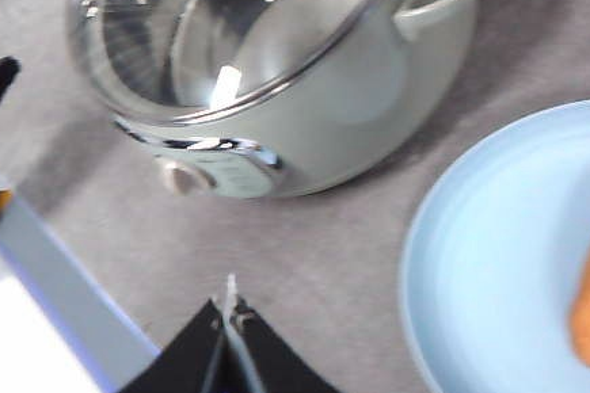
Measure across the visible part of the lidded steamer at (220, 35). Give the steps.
Physical span ≈ 25.8 cm
Opposite edges: (67, 35), (472, 35)
Span in the image = 472 - 67 = 405 px
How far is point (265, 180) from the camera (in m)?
0.38
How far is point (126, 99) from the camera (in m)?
0.38
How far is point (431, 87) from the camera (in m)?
0.35
